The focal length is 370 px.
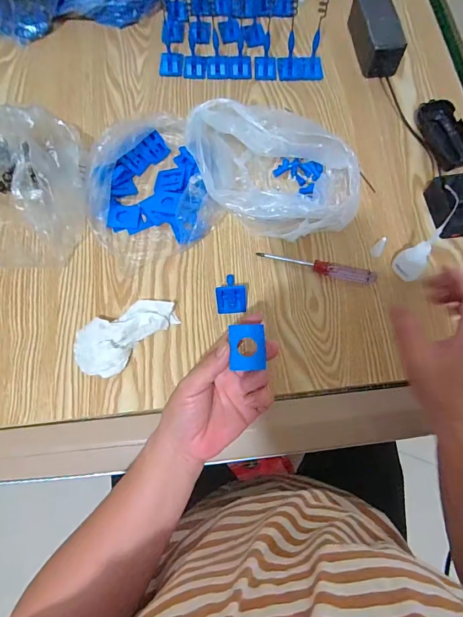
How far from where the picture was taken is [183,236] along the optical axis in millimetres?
476

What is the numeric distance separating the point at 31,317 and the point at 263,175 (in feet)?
1.158

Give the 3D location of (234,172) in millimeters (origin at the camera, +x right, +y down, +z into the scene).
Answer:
(5, -181, 495)

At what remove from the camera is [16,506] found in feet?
3.963

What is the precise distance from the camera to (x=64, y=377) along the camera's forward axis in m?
0.434

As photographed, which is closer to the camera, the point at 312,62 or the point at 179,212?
the point at 179,212

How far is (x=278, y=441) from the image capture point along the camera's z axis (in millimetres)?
462

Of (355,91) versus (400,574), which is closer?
(400,574)

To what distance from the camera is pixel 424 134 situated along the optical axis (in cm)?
53.3

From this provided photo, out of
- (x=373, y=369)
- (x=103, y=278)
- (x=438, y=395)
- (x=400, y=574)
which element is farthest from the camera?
(x=103, y=278)

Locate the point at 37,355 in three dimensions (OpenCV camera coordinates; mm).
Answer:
(-227, 56, 444)

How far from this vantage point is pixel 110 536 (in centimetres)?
31.8

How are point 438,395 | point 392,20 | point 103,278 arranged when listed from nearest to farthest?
point 438,395, point 103,278, point 392,20

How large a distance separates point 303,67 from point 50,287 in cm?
49.5

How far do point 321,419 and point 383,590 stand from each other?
23.3 centimetres

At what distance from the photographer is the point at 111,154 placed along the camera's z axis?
479 mm

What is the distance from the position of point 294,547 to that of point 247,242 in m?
0.344

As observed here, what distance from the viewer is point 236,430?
0.348 m

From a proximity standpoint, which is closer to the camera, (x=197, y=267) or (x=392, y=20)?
(x=197, y=267)

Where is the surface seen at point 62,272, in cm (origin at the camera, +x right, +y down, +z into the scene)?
(-21.3, -4.5, 47.8)

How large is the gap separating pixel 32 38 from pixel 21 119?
12.28 inches

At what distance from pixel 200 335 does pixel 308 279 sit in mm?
153

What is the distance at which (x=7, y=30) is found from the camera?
611 millimetres
